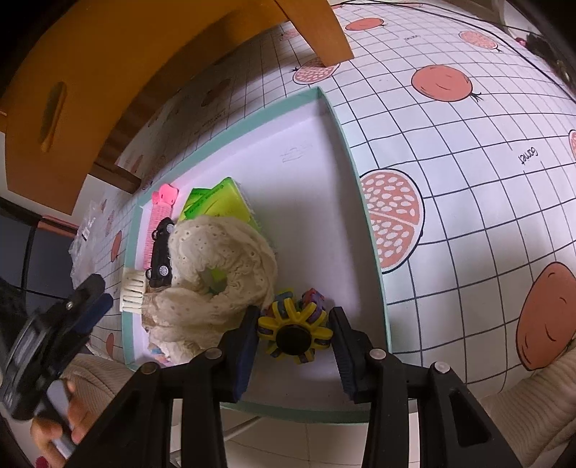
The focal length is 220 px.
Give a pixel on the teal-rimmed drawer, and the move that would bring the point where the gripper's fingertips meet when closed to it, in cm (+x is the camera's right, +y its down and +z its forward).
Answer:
(321, 144), offset (2.3, -12.5, 3.3)

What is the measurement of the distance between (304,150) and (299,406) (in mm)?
192

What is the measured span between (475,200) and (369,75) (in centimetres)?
16.2

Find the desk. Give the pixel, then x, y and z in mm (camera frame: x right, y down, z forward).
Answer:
(468, 180), at (115, -48, 105)

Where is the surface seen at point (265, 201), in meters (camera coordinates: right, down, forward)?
(-0.021, -0.042, 0.174)

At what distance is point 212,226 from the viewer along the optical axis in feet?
0.397

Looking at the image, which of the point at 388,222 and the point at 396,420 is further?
the point at 388,222

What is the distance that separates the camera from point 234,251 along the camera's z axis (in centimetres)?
12.0

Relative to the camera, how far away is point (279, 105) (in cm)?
16.1

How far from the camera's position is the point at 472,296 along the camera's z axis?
0.093 m

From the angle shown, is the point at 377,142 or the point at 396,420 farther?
the point at 377,142

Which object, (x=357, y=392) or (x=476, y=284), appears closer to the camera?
(x=357, y=392)

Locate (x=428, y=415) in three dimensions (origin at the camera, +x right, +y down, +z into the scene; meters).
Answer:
(0.047, 0.056, 0.049)

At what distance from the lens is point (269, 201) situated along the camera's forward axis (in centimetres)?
17.2

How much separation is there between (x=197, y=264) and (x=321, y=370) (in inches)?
3.90

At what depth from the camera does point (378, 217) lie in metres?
0.129

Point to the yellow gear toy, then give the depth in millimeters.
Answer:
(293, 333), 100 millimeters

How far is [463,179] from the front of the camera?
0.349ft

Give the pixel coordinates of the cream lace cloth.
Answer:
(219,273)

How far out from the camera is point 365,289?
12.2cm

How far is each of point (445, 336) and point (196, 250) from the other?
15.1 centimetres
